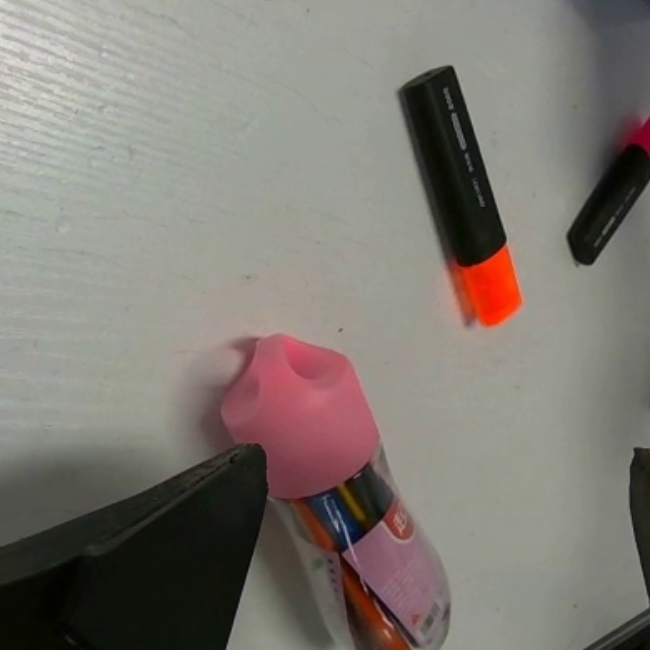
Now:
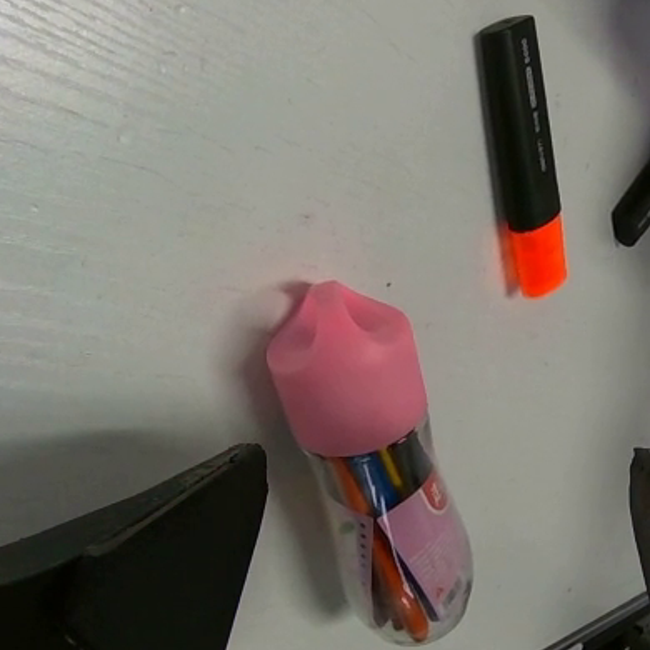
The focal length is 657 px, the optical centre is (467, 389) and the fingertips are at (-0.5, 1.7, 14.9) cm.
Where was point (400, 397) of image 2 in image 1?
[349, 435]
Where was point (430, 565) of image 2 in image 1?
[402, 593]
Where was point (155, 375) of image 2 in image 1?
[116, 438]
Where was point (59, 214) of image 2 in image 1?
[7, 303]
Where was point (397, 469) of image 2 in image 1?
[358, 503]
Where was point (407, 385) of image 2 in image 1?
[356, 424]
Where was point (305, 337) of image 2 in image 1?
[253, 389]
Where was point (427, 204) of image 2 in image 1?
[370, 251]
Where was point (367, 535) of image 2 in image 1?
[335, 570]
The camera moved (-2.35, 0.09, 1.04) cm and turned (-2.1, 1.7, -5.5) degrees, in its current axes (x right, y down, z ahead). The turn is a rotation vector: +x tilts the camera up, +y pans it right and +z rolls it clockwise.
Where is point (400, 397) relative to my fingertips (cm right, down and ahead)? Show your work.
In image 1: (349, 435)
Lens distortion: small
Without the rotation = (349, 435) rotated by (2.1, -1.7, 5.5) degrees = (326, 399)
Parallax in x = 326 - 400 = -74 px
Pixels from centre = 326 - 467 = -141 px
Depth = (focal length · move right - pixels from centre · move ahead) / parallax = (657 · (-2.35) - (-141) · 1.04) / (-74) = (-1543.95 - (-146.64)) / (-74) = -1397.31 / (-74) = 18.9 cm
Right of the camera = (x - centre x) · depth / focal length = (400 - 467) · 18.9 / 657 = -1.9 cm
Down from the camera = (y - centre y) · depth / focal length = (397 - 389) · 18.9 / 657 = 0.2 cm
Offset = (right, down, depth) - fingertips = (-1.9, 0.2, 18.9) - (-0.5, 1.7, 14.9) = (-1.4, -1.5, 4.0) cm
Between the fingers? no
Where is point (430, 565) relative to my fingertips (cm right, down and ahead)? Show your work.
In image 1: (402, 593)
Lens distortion: small
Without the rotation = (402, 593) rotated by (2.1, -1.7, 5.5) degrees = (365, 560)
Parallax in x = 365 - 430 = -65 px
Pixels from centre = 365 - 467 = -102 px
Depth = (focal length · move right - pixels from centre · move ahead) / parallax = (657 · (-2.35) - (-102) · 1.04) / (-65) = (-1543.95 - (-106.08)) / (-65) = -1437.87 / (-65) = 22.1 cm
Right of the camera = (x - centre x) · depth / focal length = (430 - 467) · 22.1 / 657 = -1.2 cm
Down from the camera = (y - centre y) · depth / focal length = (565 - 389) · 22.1 / 657 = 5.9 cm
Offset = (right, down, depth) - fingertips = (-1.2, 5.9, 22.1) - (-0.5, 1.7, 14.9) = (-0.7, 4.2, 7.2) cm
Between the fingers? no
